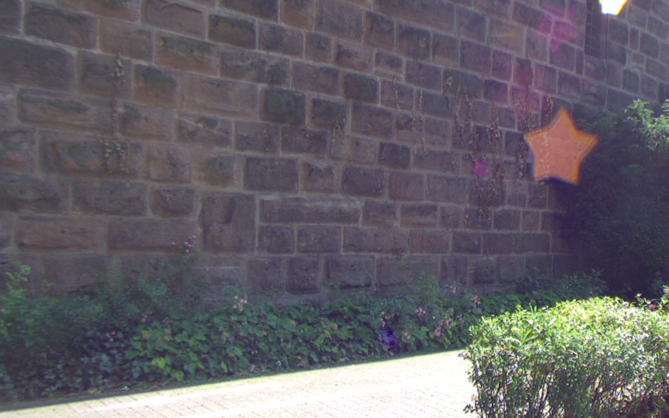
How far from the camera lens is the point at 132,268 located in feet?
21.5

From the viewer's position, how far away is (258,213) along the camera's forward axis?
7838mm

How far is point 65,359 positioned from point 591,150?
8396 mm

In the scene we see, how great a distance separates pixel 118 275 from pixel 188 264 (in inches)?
38.5

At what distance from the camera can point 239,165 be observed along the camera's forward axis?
771cm

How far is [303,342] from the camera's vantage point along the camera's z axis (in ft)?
21.6

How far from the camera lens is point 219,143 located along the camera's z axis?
24.8ft

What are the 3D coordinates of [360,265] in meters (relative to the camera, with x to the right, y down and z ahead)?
(0.35, 0.73, 8.55)

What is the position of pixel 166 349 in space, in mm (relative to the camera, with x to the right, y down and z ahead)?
(-1471, 1210, 5907)

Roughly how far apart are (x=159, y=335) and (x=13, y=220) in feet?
5.79

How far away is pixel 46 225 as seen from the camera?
6.62 meters

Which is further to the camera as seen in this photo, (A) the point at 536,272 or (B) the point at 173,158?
(A) the point at 536,272

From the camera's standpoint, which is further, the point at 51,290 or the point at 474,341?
the point at 474,341

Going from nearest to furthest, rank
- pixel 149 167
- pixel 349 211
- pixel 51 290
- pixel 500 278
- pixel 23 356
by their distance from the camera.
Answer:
pixel 23 356 → pixel 51 290 → pixel 149 167 → pixel 349 211 → pixel 500 278

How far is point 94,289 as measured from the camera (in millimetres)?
6320

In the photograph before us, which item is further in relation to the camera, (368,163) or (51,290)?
(368,163)

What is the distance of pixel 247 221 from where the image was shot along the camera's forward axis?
305 inches

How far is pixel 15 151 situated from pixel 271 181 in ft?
8.56

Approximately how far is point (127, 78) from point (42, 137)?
40.0 inches

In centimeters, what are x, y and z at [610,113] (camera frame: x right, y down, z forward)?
(481, -163, 1063)

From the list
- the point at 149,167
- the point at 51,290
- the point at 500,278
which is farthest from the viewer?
the point at 500,278

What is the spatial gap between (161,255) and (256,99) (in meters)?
2.07

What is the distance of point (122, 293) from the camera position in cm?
620
